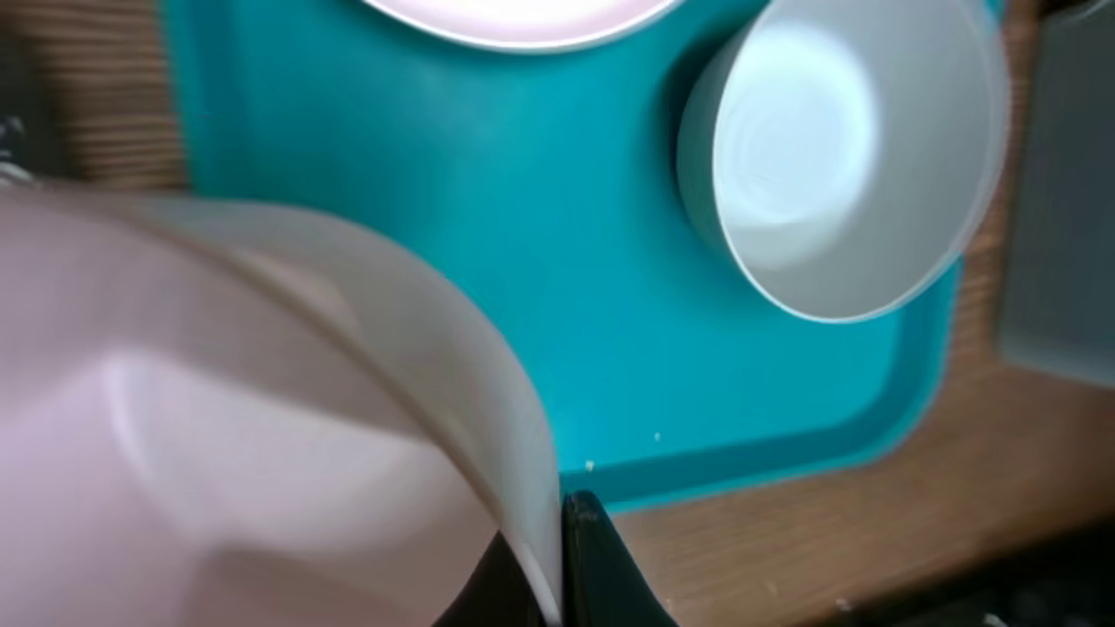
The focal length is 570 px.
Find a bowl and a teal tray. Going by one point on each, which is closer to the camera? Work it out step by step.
Bowl: pixel (842, 141), depth ≈ 22.7 cm
Teal tray: pixel (493, 155), depth ≈ 19.8 cm
Comparison: 19.8 < 22.7
Answer: teal tray
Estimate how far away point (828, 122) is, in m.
0.223
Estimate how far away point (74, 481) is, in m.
0.114
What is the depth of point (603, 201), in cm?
21.3
